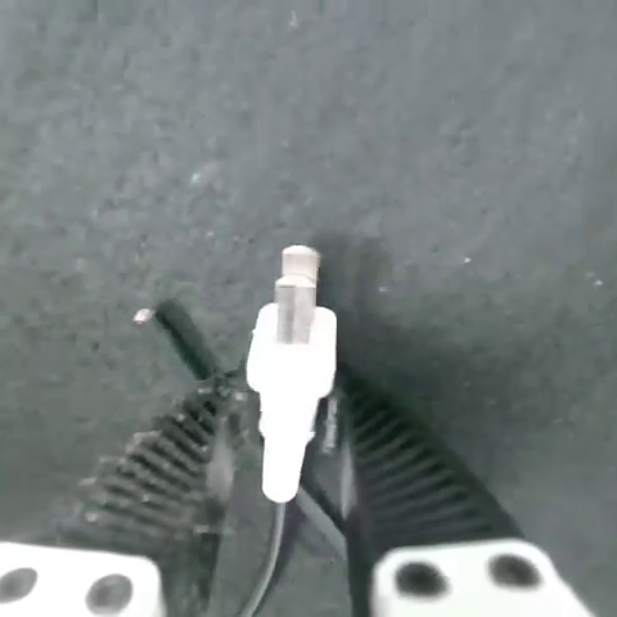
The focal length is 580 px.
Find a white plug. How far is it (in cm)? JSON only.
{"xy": [292, 356], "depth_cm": 10.5}
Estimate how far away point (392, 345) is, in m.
0.117
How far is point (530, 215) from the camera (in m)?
0.106
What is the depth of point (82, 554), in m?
0.076
